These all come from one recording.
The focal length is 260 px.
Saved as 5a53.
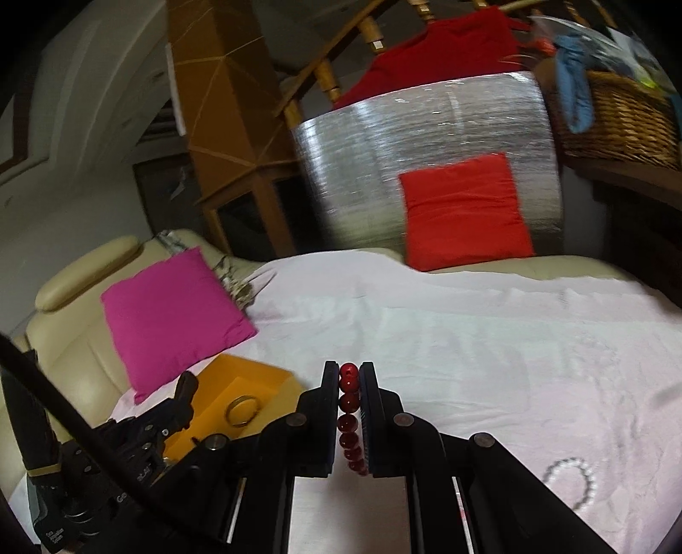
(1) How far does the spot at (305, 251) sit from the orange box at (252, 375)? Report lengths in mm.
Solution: ~763 mm.
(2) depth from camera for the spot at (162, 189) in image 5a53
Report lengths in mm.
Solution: ~3371 mm.
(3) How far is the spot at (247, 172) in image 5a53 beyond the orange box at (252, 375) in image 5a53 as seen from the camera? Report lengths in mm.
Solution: ~473 mm.
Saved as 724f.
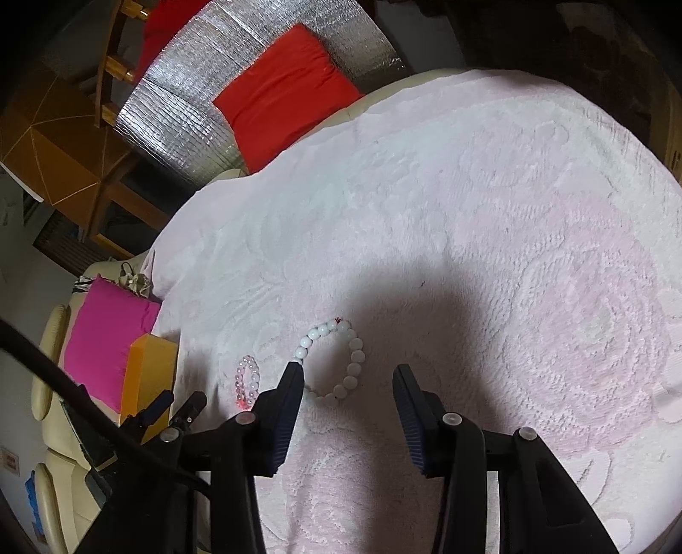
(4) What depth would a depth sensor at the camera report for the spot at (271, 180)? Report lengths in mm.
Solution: ~449 mm.
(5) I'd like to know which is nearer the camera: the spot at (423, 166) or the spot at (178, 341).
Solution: The spot at (423, 166).
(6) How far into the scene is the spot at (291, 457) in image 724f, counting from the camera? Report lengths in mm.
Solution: ~167 mm.
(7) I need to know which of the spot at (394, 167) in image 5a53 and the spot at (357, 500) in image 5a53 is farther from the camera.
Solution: The spot at (394, 167) in image 5a53.
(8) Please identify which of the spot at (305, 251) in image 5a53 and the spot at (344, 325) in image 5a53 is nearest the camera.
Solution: The spot at (344, 325) in image 5a53.
